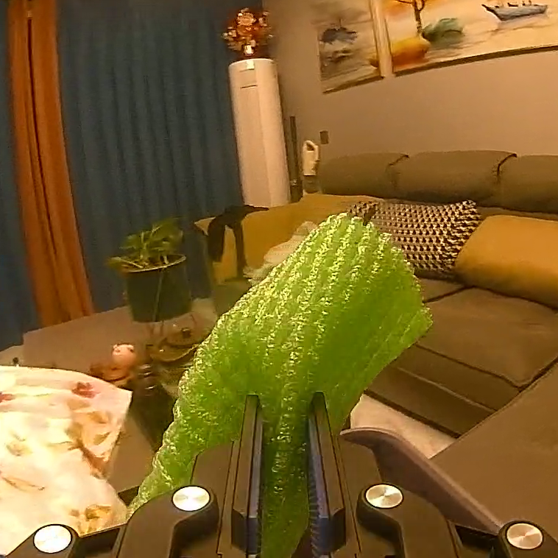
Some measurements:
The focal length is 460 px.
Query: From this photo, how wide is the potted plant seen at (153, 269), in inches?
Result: About 7.1in
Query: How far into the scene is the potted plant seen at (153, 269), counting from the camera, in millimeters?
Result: About 1163mm
